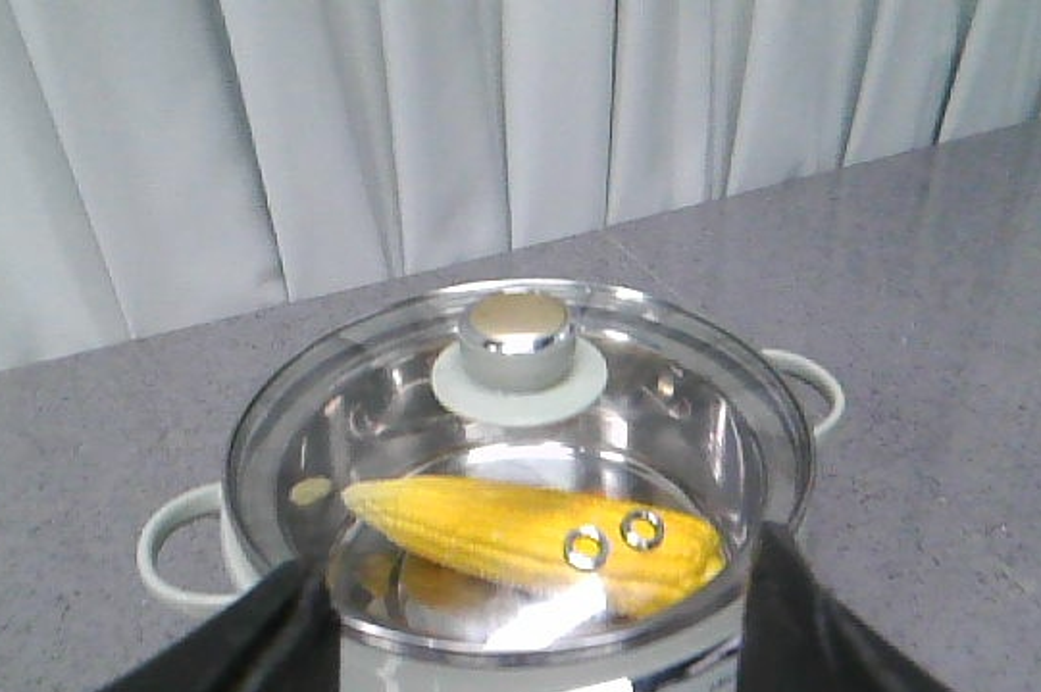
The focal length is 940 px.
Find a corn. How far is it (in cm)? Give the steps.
Position in the image: (518, 537)
Endpoints: (521, 588), (540, 490)
Size in the image = √((540 - 521)² + (588 - 490)²) = 100 px
Real size ≈ 4.5 cm
Distance = focal length × real size / size in the image = 940 × 4.5 / 100 = 42.3 cm
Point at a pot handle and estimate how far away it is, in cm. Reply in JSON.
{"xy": [195, 504], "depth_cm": 38.3}
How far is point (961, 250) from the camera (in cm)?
79.0
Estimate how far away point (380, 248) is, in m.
0.744
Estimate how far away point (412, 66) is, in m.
0.669
